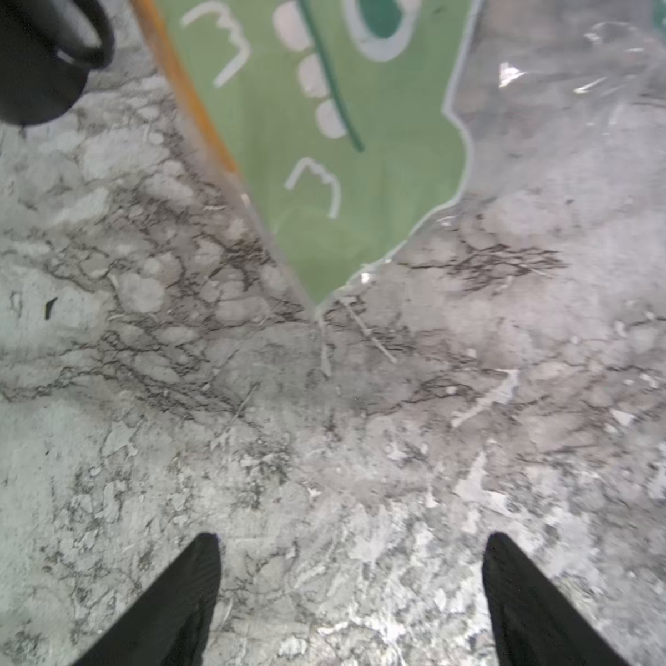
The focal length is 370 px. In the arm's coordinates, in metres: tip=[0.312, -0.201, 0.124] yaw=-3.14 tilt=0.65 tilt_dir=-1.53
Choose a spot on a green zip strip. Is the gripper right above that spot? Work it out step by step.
Green zip strip: at (339, 102)
Where the gripper would land: (351, 476)
Gap right in the picture ~ -0.004 m
Gap up in the picture ~ 0.154 m
Picture right, in the arm's axes = (cos(yaw), sin(yaw)) = (cos(-3.14), sin(-3.14)) = (-1.000, -0.002)
Picture up, in the arm's axes = (-sin(yaw), cos(yaw)) = (0.002, -1.000)
Move = gap right * picture right + gap up * picture up = -0.004 * (-1.000, -0.002) + 0.154 * (0.002, -1.000) = (0.004, -0.154) m
Goal = tip + move = (0.312, -0.201) + (0.004, -0.154) = (0.316, -0.355) m
Distance to move = sqrt(0.004**2 + (-0.154)**2) = 0.154 m
Lined up (within 0.02 m)? 0.154 >= 0.02, so no
